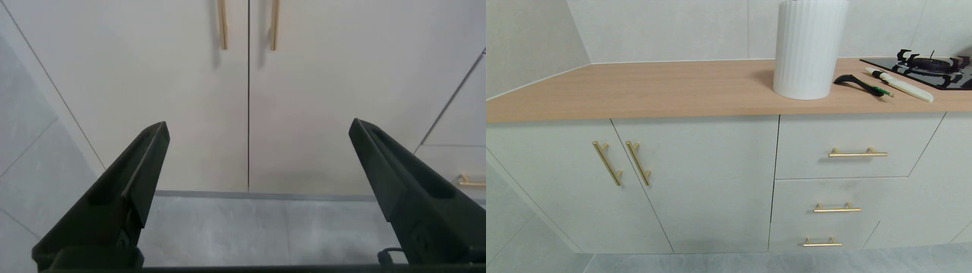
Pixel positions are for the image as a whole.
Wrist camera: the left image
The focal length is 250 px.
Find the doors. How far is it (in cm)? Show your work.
Pixel: (319, 90)
Endpoints: (251, 97), (449, 97)
Size in the image = 449 - 251 = 198 px
True size ≈ 34.8 cm
Depth = focal length · true size / size in the image = 250 · 34.8 / 198 = 43.9 cm
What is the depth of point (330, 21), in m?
0.35
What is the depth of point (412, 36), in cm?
36.1
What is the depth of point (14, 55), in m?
0.44
